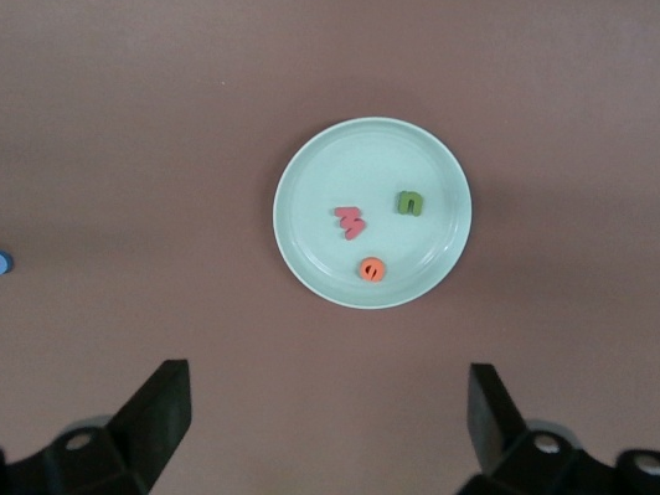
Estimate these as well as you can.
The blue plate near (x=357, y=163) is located 0.334 metres from the end effector's fingertips.
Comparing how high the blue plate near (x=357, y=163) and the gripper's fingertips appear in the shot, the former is higher.
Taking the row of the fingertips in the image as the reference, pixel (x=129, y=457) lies below it.
